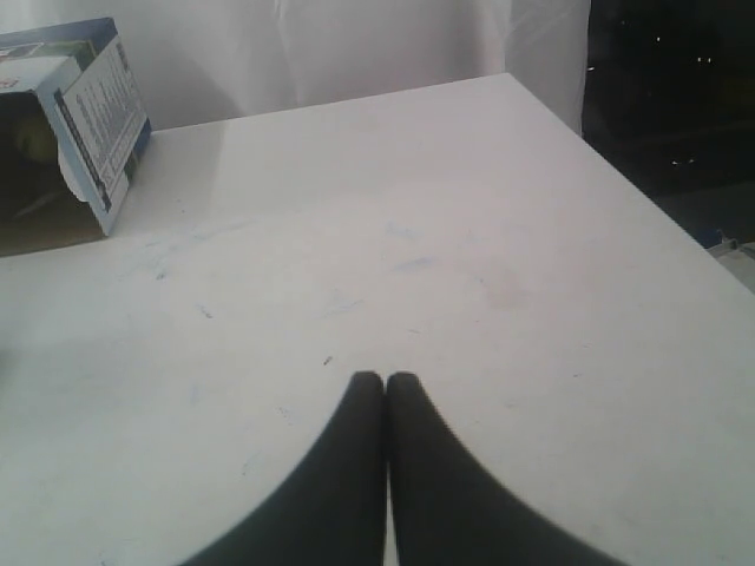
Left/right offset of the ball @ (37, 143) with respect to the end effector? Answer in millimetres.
For the ball @ (37, 143): 251 millimetres left.

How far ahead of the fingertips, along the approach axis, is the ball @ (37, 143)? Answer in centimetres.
Around 34.8 centimetres forward.

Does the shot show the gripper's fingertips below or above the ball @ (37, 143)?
In the shot, the gripper's fingertips are below the ball @ (37, 143).

